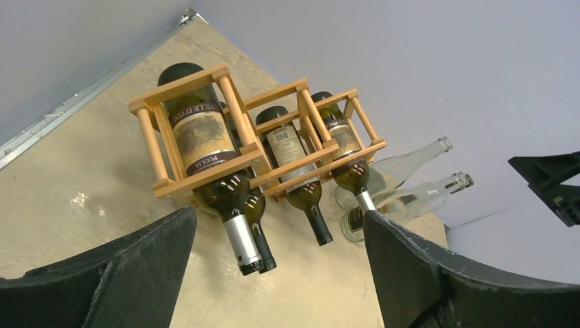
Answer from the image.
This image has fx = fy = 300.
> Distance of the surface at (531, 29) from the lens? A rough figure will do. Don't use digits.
six hundred sixty-four millimetres
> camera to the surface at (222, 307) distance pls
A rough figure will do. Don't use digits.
four hundred sixty-four millimetres
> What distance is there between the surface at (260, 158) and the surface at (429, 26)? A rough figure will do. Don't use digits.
six hundred eleven millimetres
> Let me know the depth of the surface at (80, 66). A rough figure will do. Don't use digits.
four hundred seventy-four millimetres
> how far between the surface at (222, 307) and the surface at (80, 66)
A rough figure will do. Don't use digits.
four hundred fifty millimetres
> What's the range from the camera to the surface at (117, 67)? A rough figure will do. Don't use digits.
five hundred sixty-one millimetres
